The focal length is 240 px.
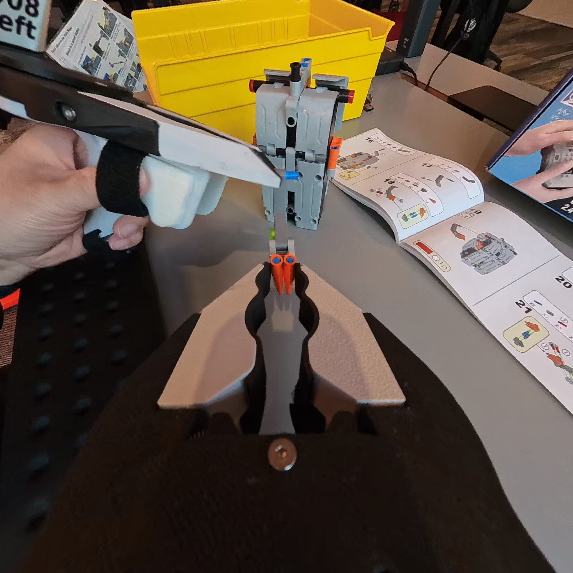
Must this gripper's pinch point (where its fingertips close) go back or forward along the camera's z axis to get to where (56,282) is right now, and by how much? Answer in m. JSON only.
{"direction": "forward", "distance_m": 0.043}

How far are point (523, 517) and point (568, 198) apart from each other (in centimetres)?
26.0

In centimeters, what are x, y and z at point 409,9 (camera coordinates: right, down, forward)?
(23.6, -53.1, 46.0)

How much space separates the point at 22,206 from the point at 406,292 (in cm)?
26.6

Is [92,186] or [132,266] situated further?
[132,266]

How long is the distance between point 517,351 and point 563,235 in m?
0.158

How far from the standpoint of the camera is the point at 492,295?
203 millimetres

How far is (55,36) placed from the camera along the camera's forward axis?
865 mm

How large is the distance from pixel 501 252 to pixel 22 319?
0.404 metres

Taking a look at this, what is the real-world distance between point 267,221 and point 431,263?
6.46 inches

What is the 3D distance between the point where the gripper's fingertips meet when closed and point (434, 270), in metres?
0.146

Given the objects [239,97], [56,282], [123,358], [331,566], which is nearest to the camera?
[331,566]

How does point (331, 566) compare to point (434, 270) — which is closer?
point (331, 566)

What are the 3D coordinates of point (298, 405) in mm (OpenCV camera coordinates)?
(8, 82, 166)

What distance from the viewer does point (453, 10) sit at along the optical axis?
1.573 meters

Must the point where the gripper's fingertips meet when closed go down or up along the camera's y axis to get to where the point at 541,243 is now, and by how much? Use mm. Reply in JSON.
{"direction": "up", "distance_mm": 28}

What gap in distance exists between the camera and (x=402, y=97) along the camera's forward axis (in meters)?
0.407

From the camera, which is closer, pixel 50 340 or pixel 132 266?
pixel 50 340

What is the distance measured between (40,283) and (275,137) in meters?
0.223

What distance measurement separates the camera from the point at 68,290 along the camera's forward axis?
192mm

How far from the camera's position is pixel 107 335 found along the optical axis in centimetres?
17.2

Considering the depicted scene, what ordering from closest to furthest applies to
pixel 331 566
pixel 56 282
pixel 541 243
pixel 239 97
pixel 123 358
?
1. pixel 331 566
2. pixel 123 358
3. pixel 56 282
4. pixel 541 243
5. pixel 239 97

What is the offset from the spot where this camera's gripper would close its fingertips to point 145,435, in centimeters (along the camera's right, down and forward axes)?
(-3.2, 4.9, -9.6)

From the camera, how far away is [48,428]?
0.467 ft

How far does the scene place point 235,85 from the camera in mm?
269

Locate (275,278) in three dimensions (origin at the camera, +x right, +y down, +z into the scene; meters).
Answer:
(-0.006, -0.005, 0.141)

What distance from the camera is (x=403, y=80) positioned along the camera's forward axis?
44.4cm
